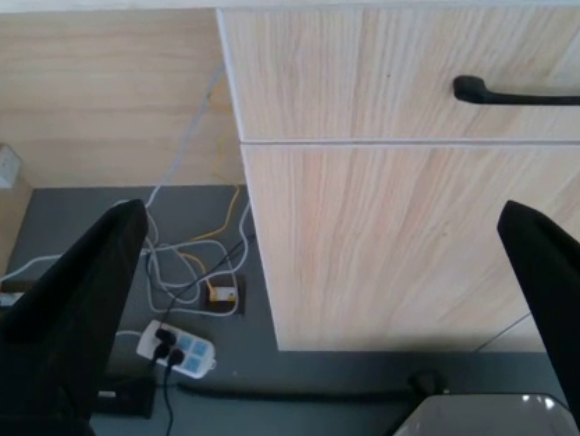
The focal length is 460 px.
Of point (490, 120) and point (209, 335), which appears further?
point (209, 335)

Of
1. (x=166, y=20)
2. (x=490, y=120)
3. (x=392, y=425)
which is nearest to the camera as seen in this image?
(x=490, y=120)

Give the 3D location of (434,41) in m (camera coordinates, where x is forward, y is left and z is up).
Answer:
(0.295, -0.092, 0.112)

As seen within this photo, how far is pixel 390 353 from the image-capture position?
101.5 cm

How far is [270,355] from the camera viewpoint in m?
1.02

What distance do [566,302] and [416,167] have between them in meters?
0.33

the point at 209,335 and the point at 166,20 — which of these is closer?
the point at 166,20

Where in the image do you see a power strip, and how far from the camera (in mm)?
[175, 350], 1004 mm

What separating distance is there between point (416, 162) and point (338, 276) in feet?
0.85

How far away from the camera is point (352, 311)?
0.76 m

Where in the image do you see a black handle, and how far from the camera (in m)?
(547, 100), 0.318 m

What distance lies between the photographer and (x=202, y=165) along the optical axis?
3.711 feet

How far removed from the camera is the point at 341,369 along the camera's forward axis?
1.00 meters

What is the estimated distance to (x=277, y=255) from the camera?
572mm

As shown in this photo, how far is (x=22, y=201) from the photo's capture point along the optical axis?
3.855ft

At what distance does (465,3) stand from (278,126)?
6.08 inches

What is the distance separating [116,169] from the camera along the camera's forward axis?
1.15 metres

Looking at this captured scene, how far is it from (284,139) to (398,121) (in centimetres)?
9.2

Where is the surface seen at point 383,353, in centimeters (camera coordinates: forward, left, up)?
(101.7, -20.9, -30.1)
